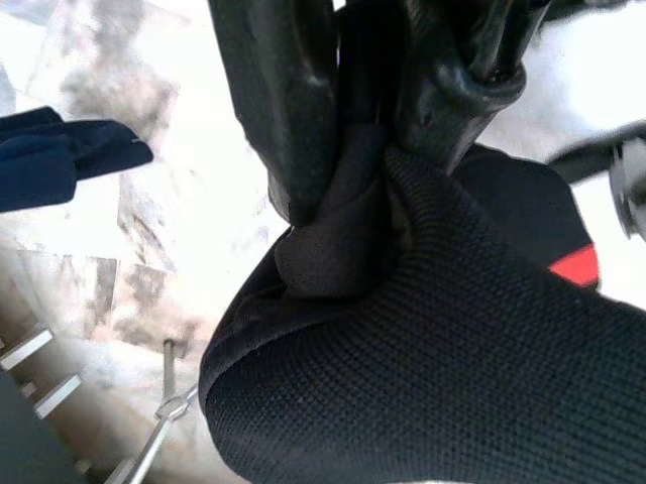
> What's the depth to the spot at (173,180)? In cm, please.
About 94.0 cm.
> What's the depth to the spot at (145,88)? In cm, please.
About 86.6 cm.
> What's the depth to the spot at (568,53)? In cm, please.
About 65.1 cm.
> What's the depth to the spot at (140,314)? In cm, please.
About 113.2 cm.
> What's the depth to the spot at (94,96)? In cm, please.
About 90.1 cm.
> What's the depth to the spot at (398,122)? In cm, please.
About 6.2 cm.
